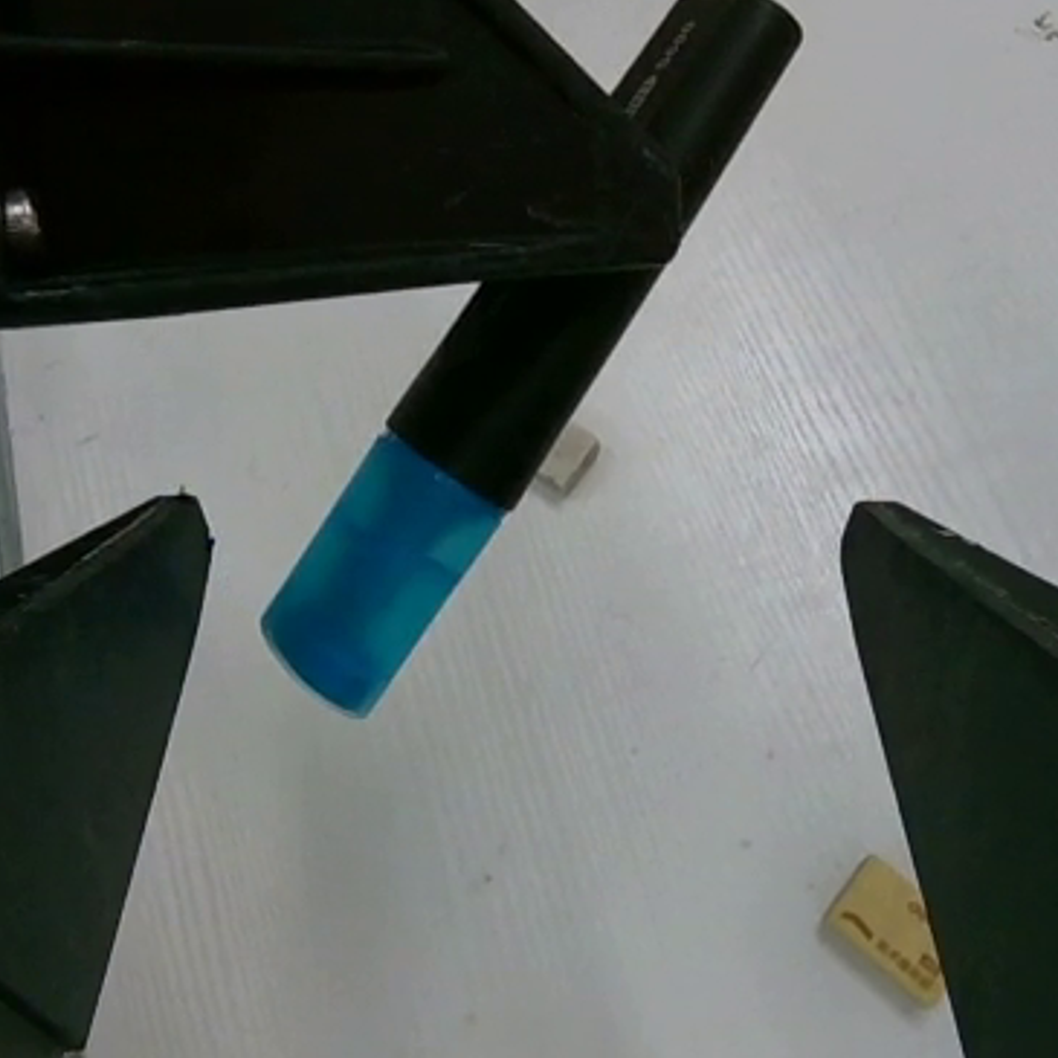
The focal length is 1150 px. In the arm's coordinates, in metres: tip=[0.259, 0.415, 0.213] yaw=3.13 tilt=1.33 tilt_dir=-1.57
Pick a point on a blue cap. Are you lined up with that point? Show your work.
Blue cap: at (401, 534)
Going straight down, the gripper lands at: (518, 523)
Error right in the picture ≈ -0.014 m
Error up in the picture ≈ -0.003 m
Picture right, in the arm's axes = (cos(yaw), sin(yaw)) = (cos(3.13), sin(3.13)) = (-1.000, 0.012)
Picture up, in the arm's axes = (-sin(yaw), cos(yaw)) = (-0.012, -1.000)
Move = error right * picture right + error up * picture up = -0.014 * (-1.000, 0.012) + (-0.003) * (-0.012, -1.000) = (0.014, 0.003) m
Goal = tip + move = (0.259, 0.415) + (0.014, 0.003) = (0.273, 0.418) m
Length of the move = sqrt(0.014^2 + 0.003^2) = 0.014 m
Lined up (within 0.02 m)? 0.014 < 0.02, so yes
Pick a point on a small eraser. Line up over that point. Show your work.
Small eraser: at (879, 911)
Going straight down, the gripper lands at: (518, 523)
Error right in the picture ≈ 0.076 m
Error up in the picture ≈ -0.041 m
Picture right, in the arm's axes = (cos(yaw), sin(yaw)) = (cos(3.13), sin(3.13)) = (-1.000, 0.012)
Picture up, in the arm's axes = (-sin(yaw), cos(yaw)) = (-0.012, -1.000)
Move = error right * picture right + error up * picture up = 0.076 * (-1.000, 0.012) + (-0.041) * (-0.012, -1.000) = (-0.076, 0.042) m
Goal = tip + move = (0.259, 0.415) + (-0.076, 0.042) = (0.183, 0.457) m
Length of the move = sqrt((-0.076)^2 + 0.042^2) = 0.087 m
Lined up before the move (within 0.02 m)? 0.087 >= 0.02, so no
